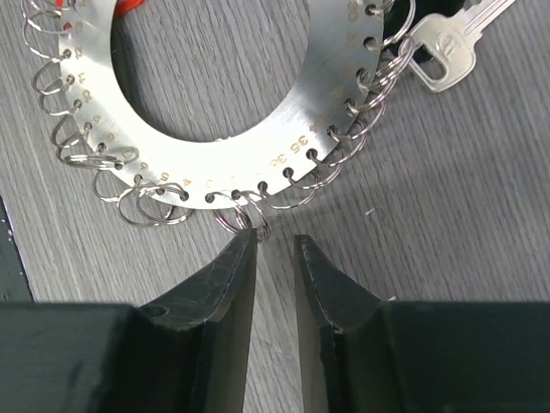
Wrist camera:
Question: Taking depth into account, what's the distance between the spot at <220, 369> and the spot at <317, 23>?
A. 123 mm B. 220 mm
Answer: A. 123 mm

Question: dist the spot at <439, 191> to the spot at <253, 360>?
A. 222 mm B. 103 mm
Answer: B. 103 mm

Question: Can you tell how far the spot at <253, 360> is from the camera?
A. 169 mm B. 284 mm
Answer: A. 169 mm

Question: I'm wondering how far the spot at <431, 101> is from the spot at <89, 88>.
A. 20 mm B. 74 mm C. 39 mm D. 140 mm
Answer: D. 140 mm

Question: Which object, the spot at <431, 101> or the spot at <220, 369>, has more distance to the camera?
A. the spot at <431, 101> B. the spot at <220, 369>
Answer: A. the spot at <431, 101>

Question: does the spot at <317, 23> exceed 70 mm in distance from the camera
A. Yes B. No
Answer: A. Yes

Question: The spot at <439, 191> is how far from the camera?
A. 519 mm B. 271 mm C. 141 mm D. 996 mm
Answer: C. 141 mm

